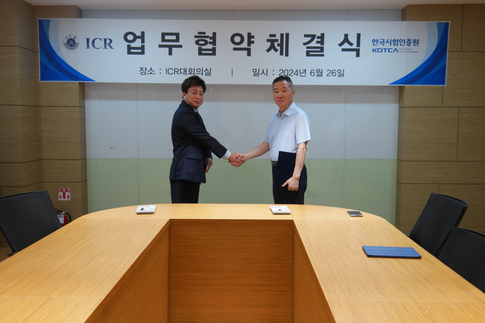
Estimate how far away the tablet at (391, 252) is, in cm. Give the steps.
Endpoints: (364, 251), (418, 253)
True size: about 26.4 cm
Size in pixels = sqrt((418 - 364)^2 + (253 - 251)^2) = 54 px
Focal length: about 480 px
Depth = focal length * true size / size in pixels = 480 * 26.4 / 54 = 234.7 cm
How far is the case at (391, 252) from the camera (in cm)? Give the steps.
Endpoints: (364, 251), (418, 253)
True size: about 26.2 cm
Size in pixels = sqrt((418 - 364)^2 + (253 - 251)^2) = 54 px
Depth = focal length * true size / size in pixels = 480 * 26.2 / 54 = 232.9 cm
